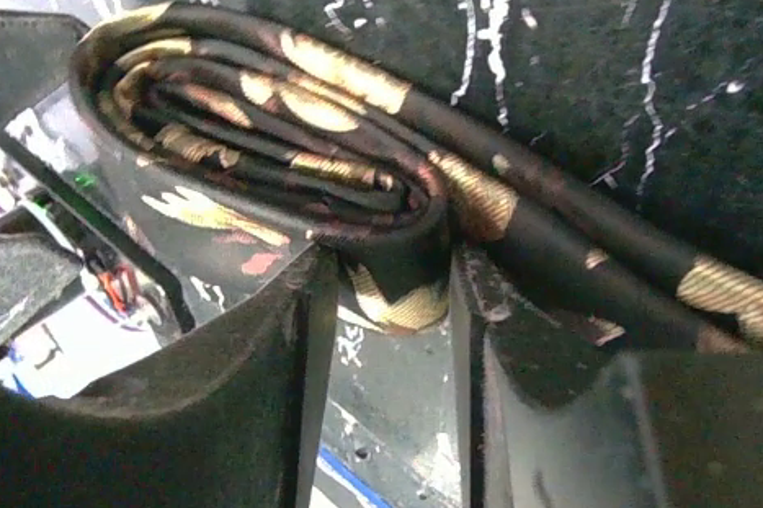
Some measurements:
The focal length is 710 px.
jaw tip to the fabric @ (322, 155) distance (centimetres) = 2.6
